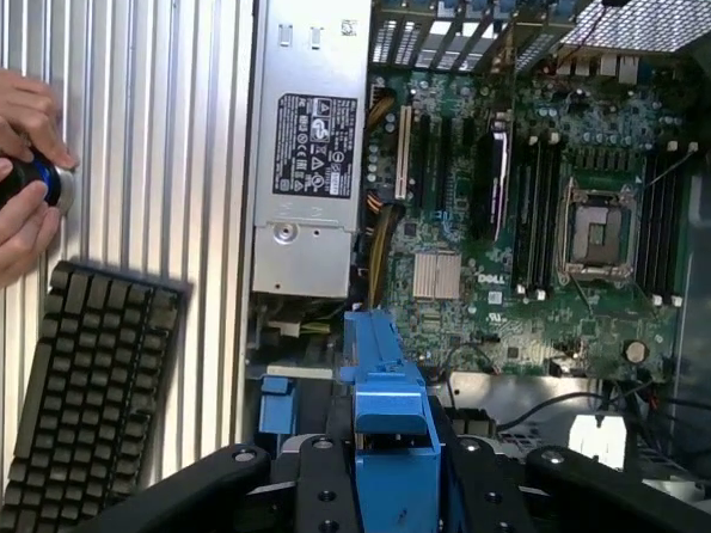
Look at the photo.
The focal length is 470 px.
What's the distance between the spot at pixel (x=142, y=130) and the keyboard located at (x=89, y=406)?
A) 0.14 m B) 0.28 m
B
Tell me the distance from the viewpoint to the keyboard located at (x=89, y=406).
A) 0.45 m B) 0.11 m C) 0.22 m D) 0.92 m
A
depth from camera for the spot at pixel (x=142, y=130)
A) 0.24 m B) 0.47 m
B
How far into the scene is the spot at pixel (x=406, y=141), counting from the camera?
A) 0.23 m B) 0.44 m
B
